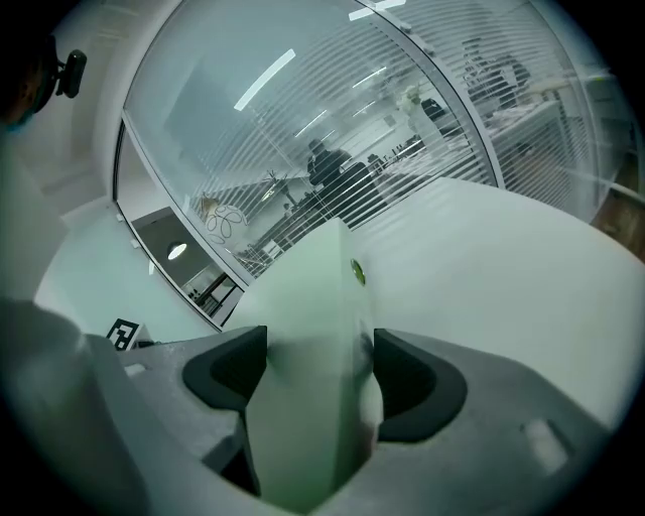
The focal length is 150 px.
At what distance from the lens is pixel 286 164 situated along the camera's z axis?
16.40 inches

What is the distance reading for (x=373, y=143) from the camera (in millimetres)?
344

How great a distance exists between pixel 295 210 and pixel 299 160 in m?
0.15

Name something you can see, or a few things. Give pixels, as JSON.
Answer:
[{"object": "board", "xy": [313, 293]}]

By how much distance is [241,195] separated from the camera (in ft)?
1.60

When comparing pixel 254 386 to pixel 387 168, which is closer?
pixel 254 386

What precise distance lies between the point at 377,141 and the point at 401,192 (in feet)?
0.51

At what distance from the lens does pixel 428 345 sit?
0.05 m

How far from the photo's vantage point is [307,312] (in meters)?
0.09

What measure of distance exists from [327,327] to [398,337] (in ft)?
0.12

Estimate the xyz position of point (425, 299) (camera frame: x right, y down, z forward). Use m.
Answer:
(0.108, 0.045, 0.137)

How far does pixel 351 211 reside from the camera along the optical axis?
440 millimetres

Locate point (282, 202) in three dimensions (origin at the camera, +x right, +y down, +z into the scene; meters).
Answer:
(-0.128, -0.178, 0.477)

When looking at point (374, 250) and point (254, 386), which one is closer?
point (254, 386)

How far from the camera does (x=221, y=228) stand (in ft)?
1.23

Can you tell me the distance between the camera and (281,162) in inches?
16.37

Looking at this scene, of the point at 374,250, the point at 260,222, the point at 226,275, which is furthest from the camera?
the point at 226,275

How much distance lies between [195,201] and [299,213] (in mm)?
490
